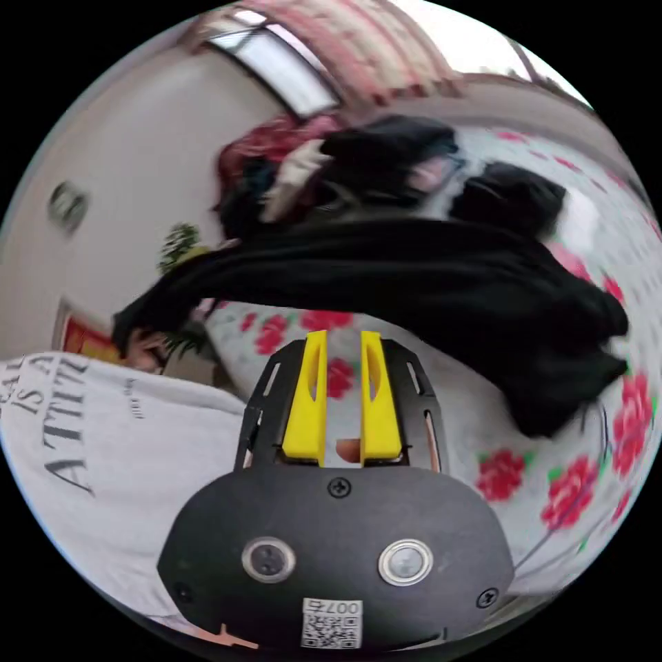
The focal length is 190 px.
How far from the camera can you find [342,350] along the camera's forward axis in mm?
319

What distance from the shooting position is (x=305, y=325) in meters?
0.396

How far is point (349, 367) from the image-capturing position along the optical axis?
297 millimetres

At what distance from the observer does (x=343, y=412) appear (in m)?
0.271

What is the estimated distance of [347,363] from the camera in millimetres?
303

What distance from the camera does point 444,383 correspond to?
0.218 meters

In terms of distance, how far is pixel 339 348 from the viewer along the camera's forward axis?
0.324 meters

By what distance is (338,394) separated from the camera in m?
0.287
